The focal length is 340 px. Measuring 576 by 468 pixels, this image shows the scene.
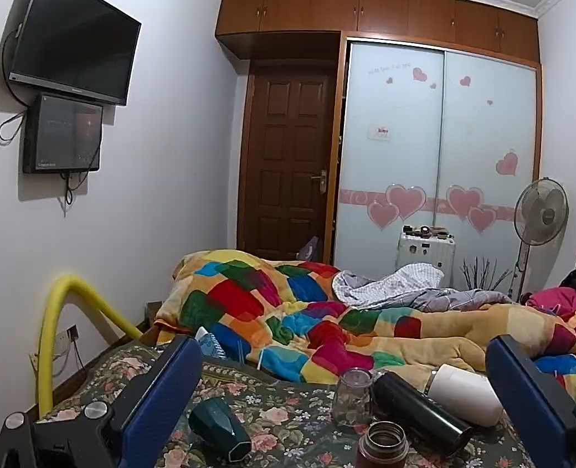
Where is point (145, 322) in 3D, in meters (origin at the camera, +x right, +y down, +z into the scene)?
(-0.898, 0.528, 1.935)

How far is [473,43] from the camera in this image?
1997 millimetres

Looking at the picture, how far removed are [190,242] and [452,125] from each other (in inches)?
83.84

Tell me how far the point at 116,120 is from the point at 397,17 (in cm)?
205.0

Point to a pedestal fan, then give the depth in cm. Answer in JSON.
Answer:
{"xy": [540, 211], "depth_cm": 161.6}

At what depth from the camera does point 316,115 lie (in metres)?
2.965

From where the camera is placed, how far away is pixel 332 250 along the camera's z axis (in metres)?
2.486

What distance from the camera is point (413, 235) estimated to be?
2.069 m

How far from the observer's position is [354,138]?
2349mm

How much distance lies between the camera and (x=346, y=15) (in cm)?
217.5

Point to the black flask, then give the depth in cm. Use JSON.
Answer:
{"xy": [421, 413], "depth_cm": 44.5}

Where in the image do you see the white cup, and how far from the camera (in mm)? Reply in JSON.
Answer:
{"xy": [466, 394], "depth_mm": 458}

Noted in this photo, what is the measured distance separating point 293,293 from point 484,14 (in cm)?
252.8

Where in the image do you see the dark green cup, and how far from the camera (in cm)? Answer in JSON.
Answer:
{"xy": [220, 431], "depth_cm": 42.2}

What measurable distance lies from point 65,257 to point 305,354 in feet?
3.696

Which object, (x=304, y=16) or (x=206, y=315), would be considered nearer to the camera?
(x=206, y=315)

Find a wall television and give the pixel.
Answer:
(75, 36)

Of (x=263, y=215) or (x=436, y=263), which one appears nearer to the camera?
(x=436, y=263)

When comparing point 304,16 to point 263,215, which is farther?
point 263,215

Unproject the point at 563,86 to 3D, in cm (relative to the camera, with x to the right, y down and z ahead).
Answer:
(182.6, -105.1, 159.9)

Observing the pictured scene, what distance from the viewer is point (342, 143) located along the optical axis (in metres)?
2.373

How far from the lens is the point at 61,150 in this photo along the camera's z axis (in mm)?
1113

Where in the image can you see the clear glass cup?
[352, 396]
